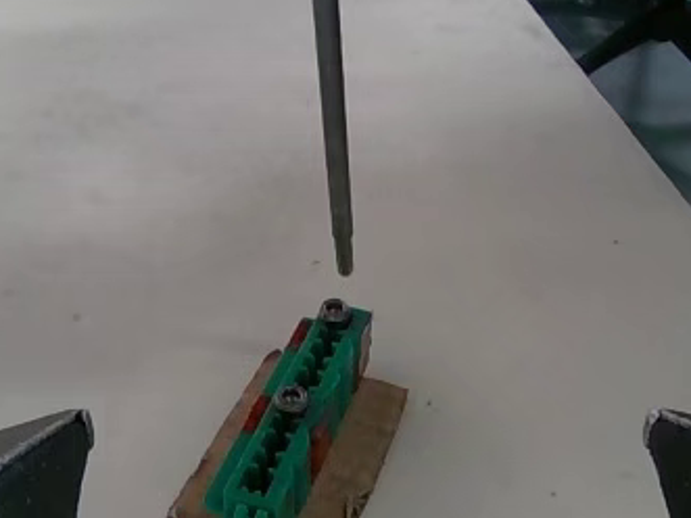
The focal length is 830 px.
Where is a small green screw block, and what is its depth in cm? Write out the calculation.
Pixel: (268, 473)
Edges: (246, 419), (326, 454)
Apparent size = sqrt((326 - 246)^2 + (454 - 419)^2) = 87 px
Actual size: about 1.4 cm
Depth = focal length * actual size / apparent size = 830 * 1.4 / 87 = 13.4 cm
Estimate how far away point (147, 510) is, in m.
0.133
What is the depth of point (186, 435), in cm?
14.4
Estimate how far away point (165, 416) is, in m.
0.147
